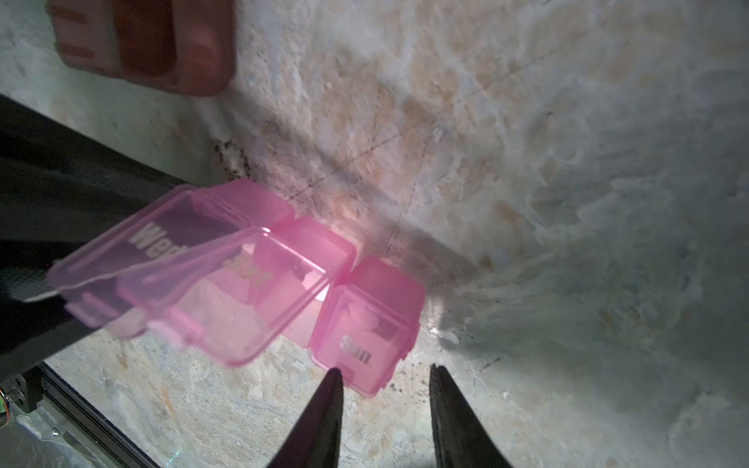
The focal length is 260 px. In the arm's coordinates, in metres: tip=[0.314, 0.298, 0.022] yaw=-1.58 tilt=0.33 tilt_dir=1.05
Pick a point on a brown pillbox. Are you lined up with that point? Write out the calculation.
Brown pillbox: at (142, 41)
Going straight down, the gripper lands at: (380, 382)
Error right in the image ≈ -0.081 m
Error up in the image ≈ 0.106 m
Image right, in the arm's axes = (cos(yaw), sin(yaw)) = (cos(-1.58), sin(-1.58)) = (-0.009, -1.000)
Image up, in the arm's axes = (-sin(yaw), cos(yaw)) = (1.000, -0.009)
Move = error right × image right + error up × image up = -0.081 × (-0.009, -1.000) + 0.106 × (1.000, -0.009) = (0.107, 0.080) m
New position = tip + move = (0.314, 0.298) + (0.107, 0.080) = (0.421, 0.378) m
Length of the move = √(0.107² + 0.080²) = 0.134 m
Lined up (within 0.02 m)? 0.134 ≥ 0.02, so no
